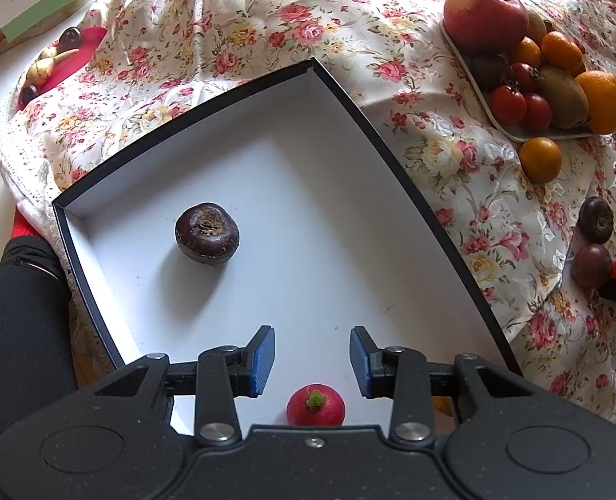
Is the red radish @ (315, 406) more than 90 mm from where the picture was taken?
yes

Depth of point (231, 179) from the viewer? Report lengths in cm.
roughly 22.6 cm

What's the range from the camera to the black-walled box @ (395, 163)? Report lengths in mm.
roughly 200 mm

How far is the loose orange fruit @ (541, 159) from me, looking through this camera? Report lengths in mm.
roughly 202 mm

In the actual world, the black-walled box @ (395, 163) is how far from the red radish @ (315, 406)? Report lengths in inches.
roughly 6.1 in

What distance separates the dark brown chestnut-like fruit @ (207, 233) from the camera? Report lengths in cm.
roughly 19.0 cm

